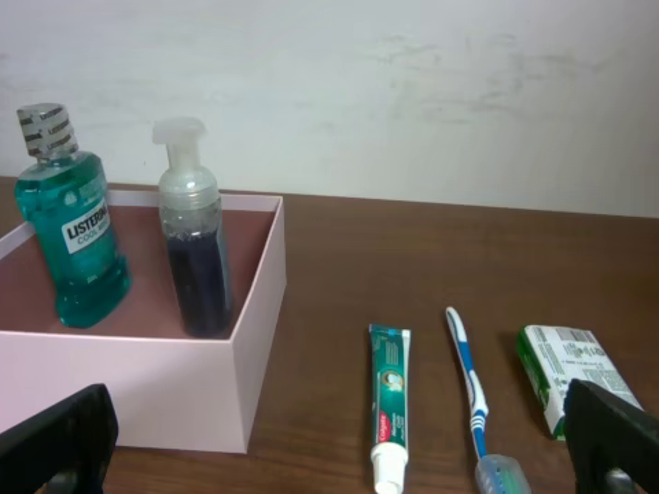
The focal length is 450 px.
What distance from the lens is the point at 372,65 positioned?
21.43 inches

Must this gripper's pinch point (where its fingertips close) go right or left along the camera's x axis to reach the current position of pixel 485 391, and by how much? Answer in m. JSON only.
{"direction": "right", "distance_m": 0.114}

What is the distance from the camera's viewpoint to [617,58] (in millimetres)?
508

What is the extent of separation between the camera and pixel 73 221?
1.093 ft

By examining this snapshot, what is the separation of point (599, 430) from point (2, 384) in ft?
0.973

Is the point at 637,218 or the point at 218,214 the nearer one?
the point at 218,214

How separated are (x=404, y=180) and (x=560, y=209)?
8.55 inches

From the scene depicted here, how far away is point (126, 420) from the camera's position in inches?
10.32

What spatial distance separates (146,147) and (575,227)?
0.594 m

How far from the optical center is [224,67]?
56.8cm

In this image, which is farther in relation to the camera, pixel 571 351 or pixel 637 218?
pixel 637 218

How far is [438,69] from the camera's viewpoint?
538mm

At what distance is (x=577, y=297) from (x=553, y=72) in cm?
27.3

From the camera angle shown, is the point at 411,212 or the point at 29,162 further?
the point at 29,162

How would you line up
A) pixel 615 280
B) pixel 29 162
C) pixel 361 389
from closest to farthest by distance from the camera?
pixel 361 389, pixel 615 280, pixel 29 162

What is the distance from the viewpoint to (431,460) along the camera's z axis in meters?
0.276

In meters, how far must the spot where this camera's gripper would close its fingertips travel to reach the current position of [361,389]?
0.242

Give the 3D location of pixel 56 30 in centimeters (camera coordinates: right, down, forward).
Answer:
(-35.3, -28.1, 57.0)

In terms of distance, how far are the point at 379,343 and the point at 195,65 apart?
43.6 centimetres

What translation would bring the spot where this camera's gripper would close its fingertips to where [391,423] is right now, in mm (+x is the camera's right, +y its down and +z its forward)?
(39, 74, 178)

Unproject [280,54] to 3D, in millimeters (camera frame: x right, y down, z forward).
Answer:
(-60, -240, 551)

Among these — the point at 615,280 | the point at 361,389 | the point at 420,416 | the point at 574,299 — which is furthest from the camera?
the point at 615,280

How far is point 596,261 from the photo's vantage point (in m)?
0.491

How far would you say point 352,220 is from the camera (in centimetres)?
57.0

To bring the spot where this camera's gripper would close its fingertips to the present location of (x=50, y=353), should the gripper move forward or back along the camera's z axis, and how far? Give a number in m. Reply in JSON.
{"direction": "forward", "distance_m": 0.143}

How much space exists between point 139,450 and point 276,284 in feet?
0.506

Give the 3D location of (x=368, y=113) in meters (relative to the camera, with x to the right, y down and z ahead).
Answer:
(0.051, -0.173, 0.574)
